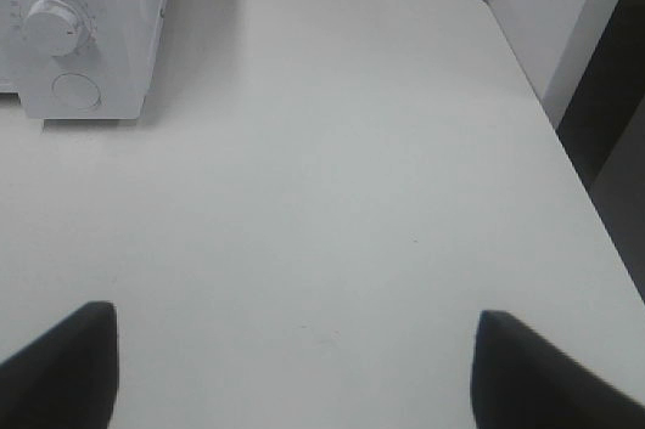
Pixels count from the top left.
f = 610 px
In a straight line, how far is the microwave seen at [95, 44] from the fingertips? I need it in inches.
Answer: 15.3 in
